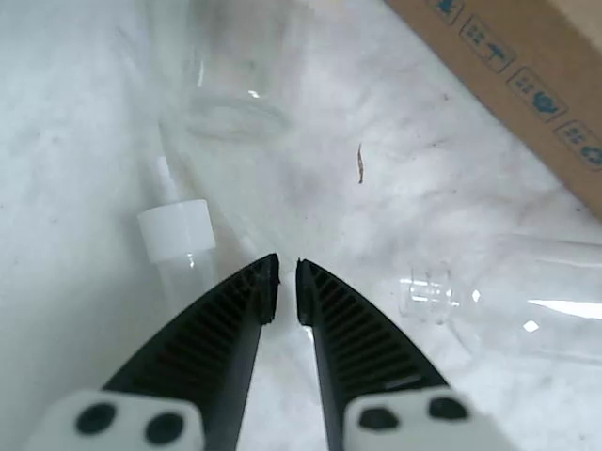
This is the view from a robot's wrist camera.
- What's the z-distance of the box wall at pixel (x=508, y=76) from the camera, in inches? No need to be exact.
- approximately 6 in
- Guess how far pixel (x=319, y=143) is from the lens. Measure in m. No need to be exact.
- approximately 0.17 m
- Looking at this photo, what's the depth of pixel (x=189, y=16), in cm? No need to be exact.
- approximately 17 cm
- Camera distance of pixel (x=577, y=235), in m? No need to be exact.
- approximately 0.17 m
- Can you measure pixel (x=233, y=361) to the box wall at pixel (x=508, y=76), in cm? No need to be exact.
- approximately 12 cm
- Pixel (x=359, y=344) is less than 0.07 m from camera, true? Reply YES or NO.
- NO
